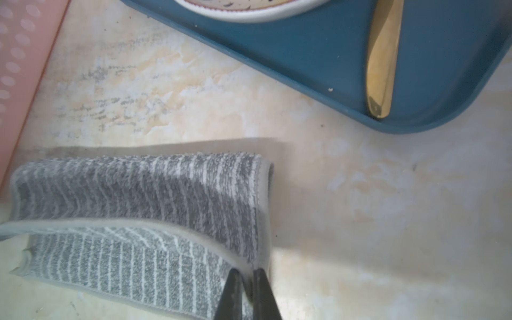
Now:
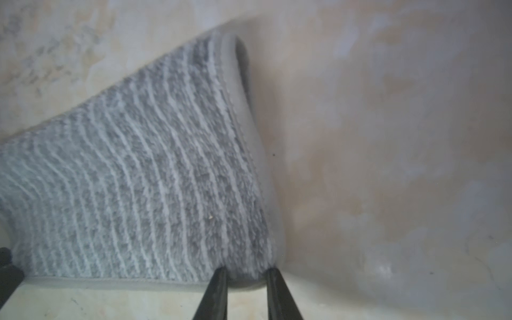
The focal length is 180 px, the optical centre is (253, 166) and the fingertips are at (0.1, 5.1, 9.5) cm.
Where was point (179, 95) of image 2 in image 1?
[225, 188]
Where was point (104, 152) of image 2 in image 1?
[151, 195]
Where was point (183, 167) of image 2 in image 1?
[209, 226]
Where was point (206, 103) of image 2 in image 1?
[242, 199]
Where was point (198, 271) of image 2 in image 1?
[199, 305]
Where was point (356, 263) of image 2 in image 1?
out of view
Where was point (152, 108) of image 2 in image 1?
[202, 185]
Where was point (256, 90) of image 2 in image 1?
[274, 189]
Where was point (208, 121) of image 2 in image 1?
[239, 209]
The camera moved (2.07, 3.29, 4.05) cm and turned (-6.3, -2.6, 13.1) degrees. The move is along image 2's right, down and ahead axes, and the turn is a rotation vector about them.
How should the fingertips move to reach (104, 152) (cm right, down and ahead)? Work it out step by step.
Match in image 1: (151, 195)
Lens distortion: small
Corrected for the turn = (151, 195) rotated by (6.3, 2.6, -13.1) degrees = (170, 195)
Disparity in x = 170 − 104 = 66 px
Pixels from centre = 170 − 253 = -83 px
Depth = (focal length × move right − pixels from centre × move ahead) ÷ disparity = (180 × 2.07 − (-83) × 4.05) ÷ 66 = (372.6 − (-336.15)) ÷ 66 = 708.75 ÷ 66 = 10.7 cm
Right of the camera = (x − centre x) × depth ÷ focal length = (104 − 253) × 10.7 ÷ 180 = -8.9 cm
Down from the camera = (y − centre y) × depth ÷ focal length = (152 − 166) × 10.7 ÷ 180 = -0.8 cm
Offset = (right, down, depth) − fingertips = (-8.9, -0.8, 10.7) − (0.1, 5.1, 9.5) = (-9.0, -5.9, 1.2) cm
Would closing now pinch that exact spot? no
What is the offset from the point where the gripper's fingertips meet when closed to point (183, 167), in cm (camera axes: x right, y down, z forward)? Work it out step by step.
Match in image 1: (209, 226)
Lens distortion: small
Corrected for the turn = (209, 226) rotated by (6.3, 2.6, -13.1) degrees = (231, 212)
Disparity in x = 231 − 183 = 48 px
Pixels from centre = 231 − 253 = -22 px
Depth = (focal length × move right − pixels from centre × move ahead) ÷ disparity = (180 × 2.07 − (-22) × 4.05) ÷ 48 = (372.6 − (-89.1)) ÷ 48 = 461.7 ÷ 48 = 9.6 cm
Right of the camera = (x − centre x) × depth ÷ focal length = (183 − 253) × 9.6 ÷ 180 = -3.7 cm
Down from the camera = (y − centre y) × depth ÷ focal length = (167 − 166) × 9.6 ÷ 180 = 0.1 cm
Offset = (right, down, depth) − fingertips = (-3.7, 0.1, 9.6) − (0.1, 5.1, 9.5) = (-3.8, -5.0, 0.1) cm
Would closing now pinch that exact spot? no
